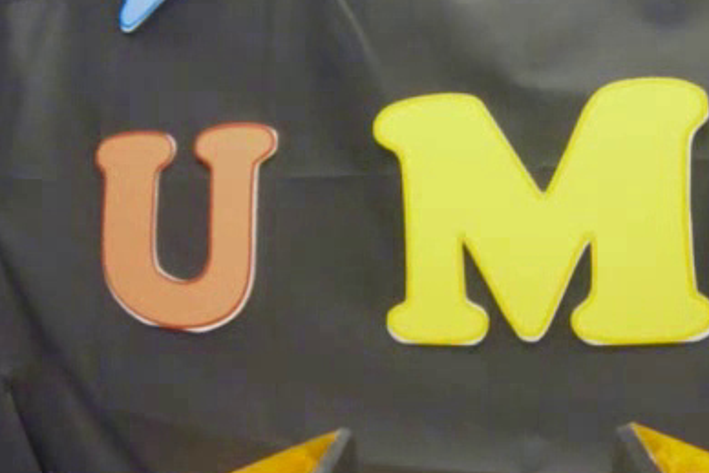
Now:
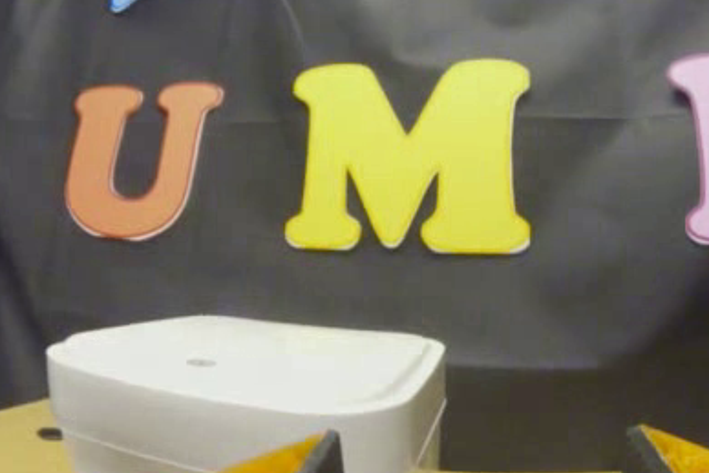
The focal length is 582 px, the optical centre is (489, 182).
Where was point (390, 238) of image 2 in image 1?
[529, 329]
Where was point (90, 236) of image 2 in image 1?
[143, 325]
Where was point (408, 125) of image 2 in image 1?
[542, 177]
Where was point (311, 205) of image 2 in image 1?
[419, 289]
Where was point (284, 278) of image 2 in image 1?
[391, 379]
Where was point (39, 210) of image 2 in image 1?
[77, 293]
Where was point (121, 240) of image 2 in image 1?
[180, 331]
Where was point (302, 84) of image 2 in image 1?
[385, 125]
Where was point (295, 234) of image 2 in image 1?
[401, 326]
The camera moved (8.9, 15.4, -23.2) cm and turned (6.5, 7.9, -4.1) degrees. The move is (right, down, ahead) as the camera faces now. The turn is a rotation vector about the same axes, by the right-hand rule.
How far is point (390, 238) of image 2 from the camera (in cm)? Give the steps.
Same point in image 1: (529, 329)
Lens distortion: too large to triangulate
Estimated depth: about 80.0 cm
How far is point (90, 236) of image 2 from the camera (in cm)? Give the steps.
Same point in image 1: (143, 325)
Lens distortion: too large to triangulate
Estimated depth: about 81.9 cm
